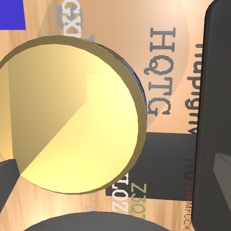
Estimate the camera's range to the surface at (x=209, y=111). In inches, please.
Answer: Close to 4.7 in.
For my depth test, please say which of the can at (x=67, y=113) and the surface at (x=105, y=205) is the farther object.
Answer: The more distant is the surface at (x=105, y=205).
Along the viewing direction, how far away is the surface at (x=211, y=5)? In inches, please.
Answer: The camera is 4.2 in from the surface at (x=211, y=5).
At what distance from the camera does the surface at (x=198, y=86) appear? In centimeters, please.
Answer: About 12.5 cm from the camera.
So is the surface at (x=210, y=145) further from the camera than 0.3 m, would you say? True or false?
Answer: false
